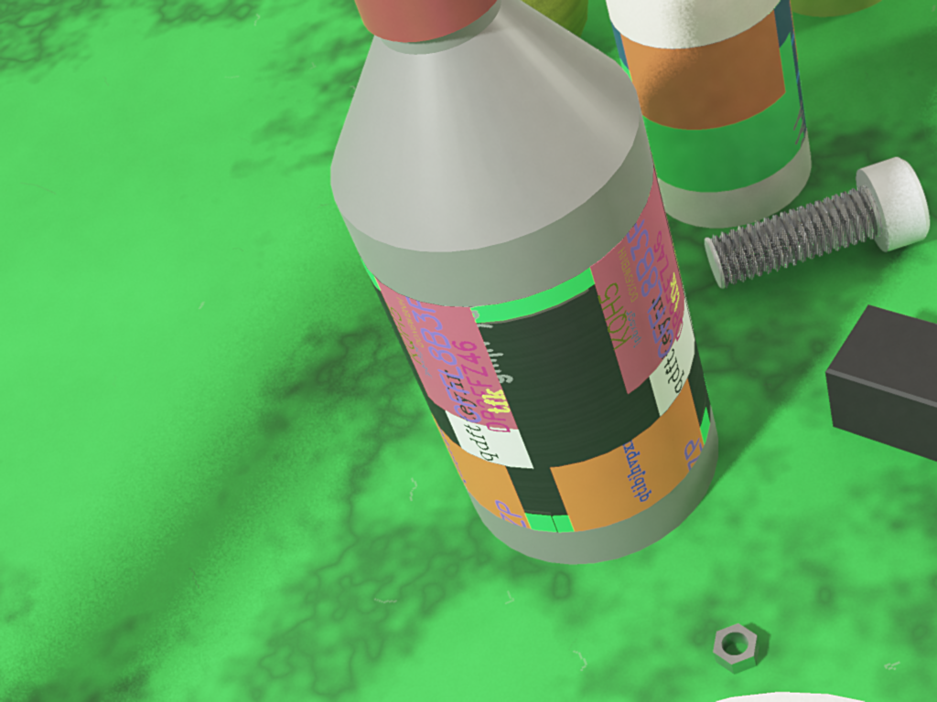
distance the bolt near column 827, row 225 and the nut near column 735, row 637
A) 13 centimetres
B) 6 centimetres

A

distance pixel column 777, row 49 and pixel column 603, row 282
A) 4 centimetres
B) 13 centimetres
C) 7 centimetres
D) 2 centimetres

B

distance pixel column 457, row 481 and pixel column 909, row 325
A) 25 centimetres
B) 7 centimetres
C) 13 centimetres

C

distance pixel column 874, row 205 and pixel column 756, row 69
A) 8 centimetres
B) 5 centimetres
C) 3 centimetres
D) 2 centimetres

B

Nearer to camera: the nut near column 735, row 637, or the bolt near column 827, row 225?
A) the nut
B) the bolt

A

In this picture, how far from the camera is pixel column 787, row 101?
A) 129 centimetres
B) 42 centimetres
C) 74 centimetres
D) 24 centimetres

B

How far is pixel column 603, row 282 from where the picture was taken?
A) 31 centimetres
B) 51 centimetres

A

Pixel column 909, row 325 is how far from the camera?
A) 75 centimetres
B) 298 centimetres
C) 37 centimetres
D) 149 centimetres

C

